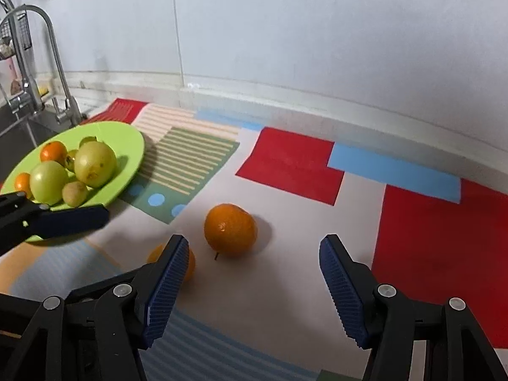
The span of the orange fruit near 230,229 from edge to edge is 3.9 cm.
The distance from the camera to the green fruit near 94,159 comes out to 22.3 cm.
